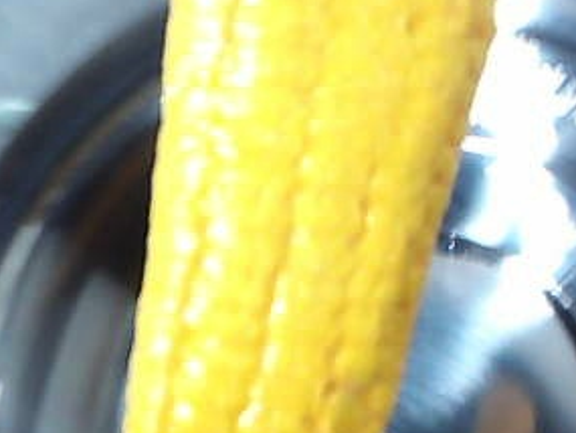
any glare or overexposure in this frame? Yes, the shiny metallic area on the right is blown out to white.
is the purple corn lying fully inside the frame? The corn is yellow, not purple, and it's cut off at the top and bottom of the frame.
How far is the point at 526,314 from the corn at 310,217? ~213 millimetres
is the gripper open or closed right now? Can't tell, no gripper fingers are clearly identifiable in this view.
